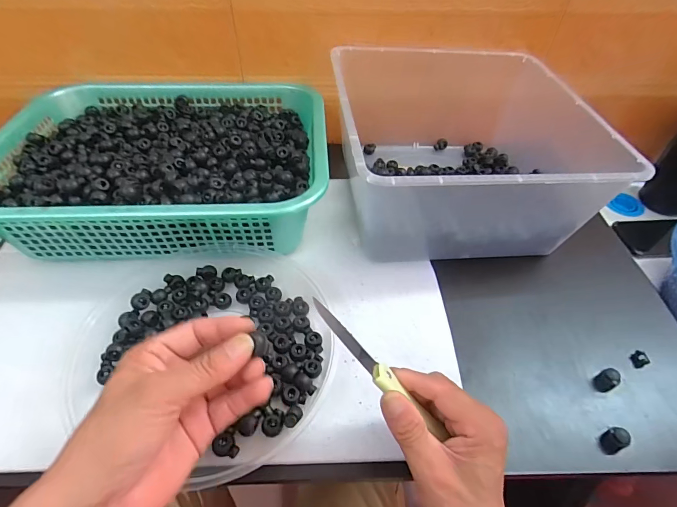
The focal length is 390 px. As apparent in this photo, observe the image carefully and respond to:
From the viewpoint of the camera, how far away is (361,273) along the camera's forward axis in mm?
449

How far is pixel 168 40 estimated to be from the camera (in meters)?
0.529

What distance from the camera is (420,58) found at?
21.52 inches

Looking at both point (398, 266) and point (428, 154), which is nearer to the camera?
point (398, 266)

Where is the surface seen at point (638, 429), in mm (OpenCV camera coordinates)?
(272, 159, 349)

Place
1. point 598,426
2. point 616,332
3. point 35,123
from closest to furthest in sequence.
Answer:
1. point 598,426
2. point 616,332
3. point 35,123

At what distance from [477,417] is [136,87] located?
0.601 metres

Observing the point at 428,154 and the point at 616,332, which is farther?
the point at 428,154

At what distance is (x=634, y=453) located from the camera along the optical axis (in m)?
0.336

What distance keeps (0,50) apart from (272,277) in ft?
1.734

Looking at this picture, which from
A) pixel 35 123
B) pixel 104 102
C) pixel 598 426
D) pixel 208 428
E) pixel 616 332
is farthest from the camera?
pixel 104 102

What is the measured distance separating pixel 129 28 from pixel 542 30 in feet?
1.850

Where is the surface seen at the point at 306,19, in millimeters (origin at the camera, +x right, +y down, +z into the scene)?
(-43, -318, 523)

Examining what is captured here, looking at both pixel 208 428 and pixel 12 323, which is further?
pixel 12 323

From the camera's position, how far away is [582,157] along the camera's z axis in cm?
45.5

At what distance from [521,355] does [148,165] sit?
0.455 meters

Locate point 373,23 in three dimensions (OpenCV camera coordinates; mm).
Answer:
(48, -316, 528)

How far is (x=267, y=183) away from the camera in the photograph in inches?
16.84

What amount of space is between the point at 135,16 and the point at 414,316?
52.7 centimetres

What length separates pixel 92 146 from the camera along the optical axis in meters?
0.493

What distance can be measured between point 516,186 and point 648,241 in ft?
1.553

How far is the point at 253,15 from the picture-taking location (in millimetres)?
511

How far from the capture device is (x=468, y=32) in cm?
53.1
